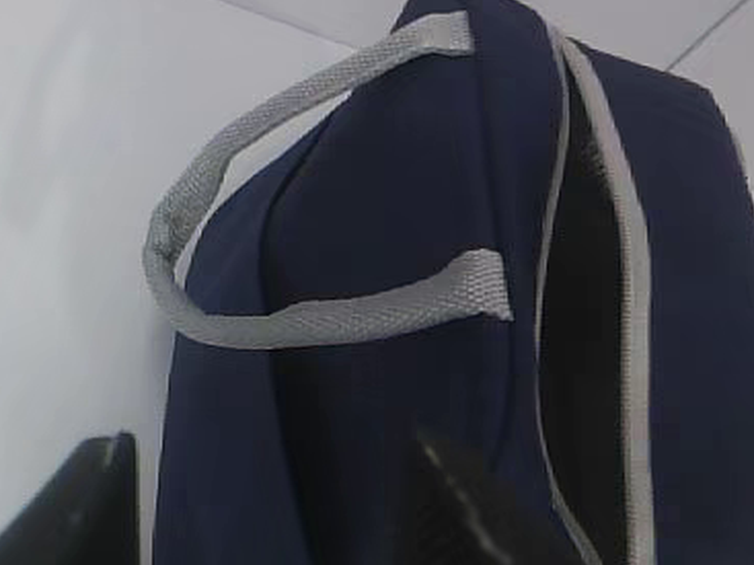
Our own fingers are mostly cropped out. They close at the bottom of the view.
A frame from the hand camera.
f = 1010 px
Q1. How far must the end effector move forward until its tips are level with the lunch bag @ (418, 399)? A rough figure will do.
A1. ~6 inches

